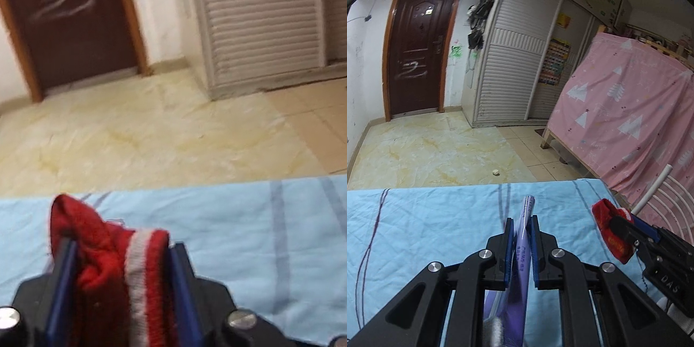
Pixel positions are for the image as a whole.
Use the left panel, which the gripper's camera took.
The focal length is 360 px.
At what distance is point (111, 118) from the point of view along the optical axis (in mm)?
2056

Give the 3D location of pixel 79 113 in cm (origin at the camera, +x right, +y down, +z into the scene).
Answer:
(-59.4, -38.3, 217.9)

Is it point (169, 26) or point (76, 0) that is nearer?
point (76, 0)

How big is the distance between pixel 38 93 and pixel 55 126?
514 millimetres

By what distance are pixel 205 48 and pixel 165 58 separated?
0.694m

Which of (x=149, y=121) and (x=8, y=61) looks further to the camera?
(x=8, y=61)

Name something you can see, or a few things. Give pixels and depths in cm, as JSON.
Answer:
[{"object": "red knitted sock", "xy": [116, 313], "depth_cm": 9.9}]

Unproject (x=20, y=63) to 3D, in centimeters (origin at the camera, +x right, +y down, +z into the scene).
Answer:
(-106.8, -78.8, 226.6)

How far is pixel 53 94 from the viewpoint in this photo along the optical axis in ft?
8.203

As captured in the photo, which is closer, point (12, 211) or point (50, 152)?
point (12, 211)

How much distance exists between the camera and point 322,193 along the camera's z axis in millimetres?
261

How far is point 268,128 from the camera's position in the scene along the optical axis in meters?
1.716

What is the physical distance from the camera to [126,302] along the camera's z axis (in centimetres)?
10.1

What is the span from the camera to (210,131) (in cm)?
176.5

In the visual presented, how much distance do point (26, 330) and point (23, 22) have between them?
8.324ft

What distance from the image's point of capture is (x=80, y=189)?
1565 mm

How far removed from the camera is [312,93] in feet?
6.312

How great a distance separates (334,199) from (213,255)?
0.345 ft
